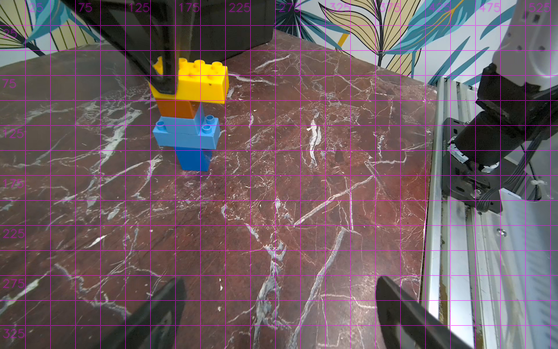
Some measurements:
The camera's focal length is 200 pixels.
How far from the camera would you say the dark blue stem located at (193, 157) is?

Its depth is about 238 millimetres.

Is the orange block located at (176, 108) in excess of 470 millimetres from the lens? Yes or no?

No

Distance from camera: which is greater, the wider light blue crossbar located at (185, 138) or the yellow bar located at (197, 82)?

Probably the wider light blue crossbar.

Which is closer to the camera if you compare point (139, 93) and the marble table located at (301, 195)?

The marble table located at (301, 195), by the look of it.

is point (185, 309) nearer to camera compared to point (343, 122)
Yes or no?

Yes

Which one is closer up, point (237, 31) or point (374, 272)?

Looks like point (374, 272).

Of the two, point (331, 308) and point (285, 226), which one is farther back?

It would be point (285, 226).

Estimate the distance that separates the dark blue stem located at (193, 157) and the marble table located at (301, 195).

Looks like 141 millimetres.

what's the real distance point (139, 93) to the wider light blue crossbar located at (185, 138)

Looks like 209 millimetres.

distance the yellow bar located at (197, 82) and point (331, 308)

It's about 224 millimetres.

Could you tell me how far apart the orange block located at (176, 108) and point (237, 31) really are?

340 millimetres or so.

